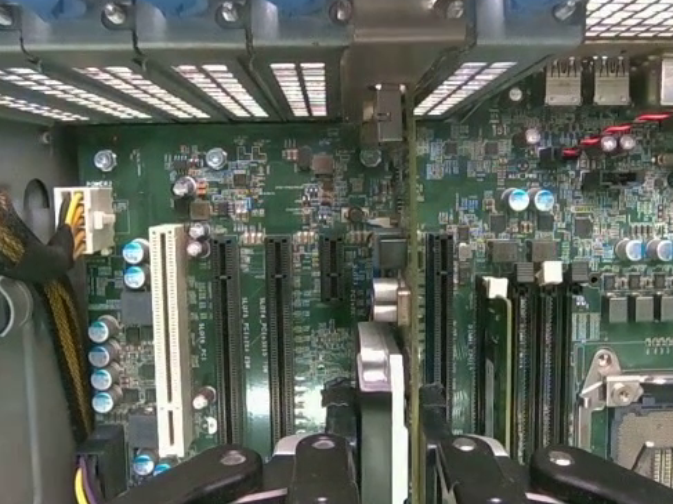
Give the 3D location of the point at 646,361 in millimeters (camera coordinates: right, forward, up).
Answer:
(124, 214, -44)

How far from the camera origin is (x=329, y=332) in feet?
0.70

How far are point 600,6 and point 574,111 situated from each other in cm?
7.0

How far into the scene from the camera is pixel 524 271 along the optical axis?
0.634 ft

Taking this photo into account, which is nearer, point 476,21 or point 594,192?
point 476,21

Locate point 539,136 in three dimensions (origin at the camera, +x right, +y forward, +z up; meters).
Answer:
(0.075, 0.196, 0.043)

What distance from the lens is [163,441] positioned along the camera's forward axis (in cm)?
20.4

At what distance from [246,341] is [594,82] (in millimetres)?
160

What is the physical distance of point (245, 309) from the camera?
0.21 meters

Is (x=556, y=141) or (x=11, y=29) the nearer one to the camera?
(x=11, y=29)

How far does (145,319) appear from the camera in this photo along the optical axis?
0.21 metres

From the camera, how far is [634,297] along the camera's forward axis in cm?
20.7

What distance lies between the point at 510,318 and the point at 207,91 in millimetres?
122

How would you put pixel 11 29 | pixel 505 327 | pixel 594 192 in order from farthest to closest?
pixel 594 192
pixel 505 327
pixel 11 29

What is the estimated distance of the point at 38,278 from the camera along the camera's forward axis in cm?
15.2

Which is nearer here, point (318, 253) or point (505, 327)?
point (505, 327)

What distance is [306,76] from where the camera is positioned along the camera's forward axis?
0.12 metres

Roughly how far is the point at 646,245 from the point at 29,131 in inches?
9.04

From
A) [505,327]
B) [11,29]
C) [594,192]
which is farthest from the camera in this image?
[594,192]

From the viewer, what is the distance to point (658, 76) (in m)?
0.18

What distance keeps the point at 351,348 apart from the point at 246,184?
0.07 metres

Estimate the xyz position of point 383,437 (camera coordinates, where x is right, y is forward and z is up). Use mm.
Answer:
(11, 131, -44)

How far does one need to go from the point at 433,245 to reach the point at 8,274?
0.449ft
